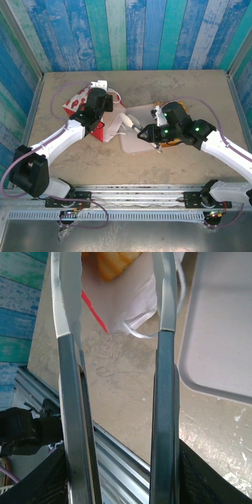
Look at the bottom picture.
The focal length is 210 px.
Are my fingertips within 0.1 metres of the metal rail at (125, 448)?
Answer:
no
